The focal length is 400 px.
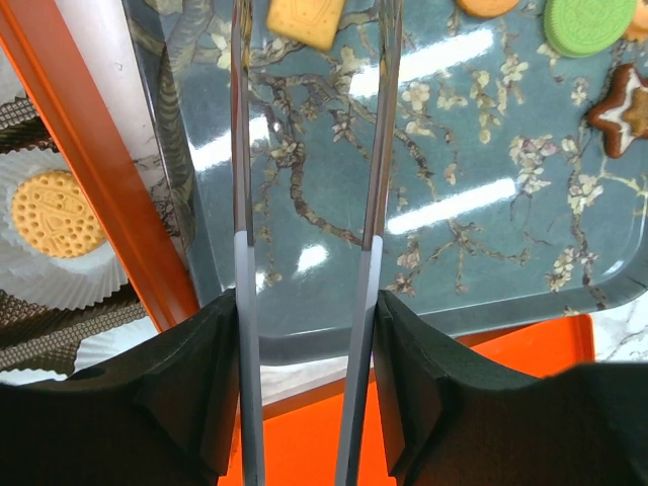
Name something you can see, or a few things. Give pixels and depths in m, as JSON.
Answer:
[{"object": "square yellow cookie", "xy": [304, 19], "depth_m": 0.198}]

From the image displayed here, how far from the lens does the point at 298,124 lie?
221 millimetres

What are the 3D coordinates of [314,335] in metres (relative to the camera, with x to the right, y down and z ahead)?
(-0.009, 0.058, 0.263)

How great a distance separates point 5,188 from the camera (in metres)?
0.209

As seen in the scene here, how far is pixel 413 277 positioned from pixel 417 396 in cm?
18.5

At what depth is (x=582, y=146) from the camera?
0.242 metres

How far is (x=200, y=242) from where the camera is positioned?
0.233m

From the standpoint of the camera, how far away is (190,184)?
0.732ft

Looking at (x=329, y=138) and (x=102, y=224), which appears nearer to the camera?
(x=102, y=224)

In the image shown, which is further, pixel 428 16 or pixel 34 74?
pixel 428 16

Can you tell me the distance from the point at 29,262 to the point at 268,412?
0.175 m

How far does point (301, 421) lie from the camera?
0.287m

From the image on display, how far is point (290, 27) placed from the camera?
7.81 inches

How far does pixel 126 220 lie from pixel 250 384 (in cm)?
11.3

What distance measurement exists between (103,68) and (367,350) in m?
0.200

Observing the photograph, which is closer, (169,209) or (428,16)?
(428,16)

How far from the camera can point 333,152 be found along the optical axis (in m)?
0.227

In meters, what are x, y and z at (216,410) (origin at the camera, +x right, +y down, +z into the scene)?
(-0.029, 0.043, 0.104)
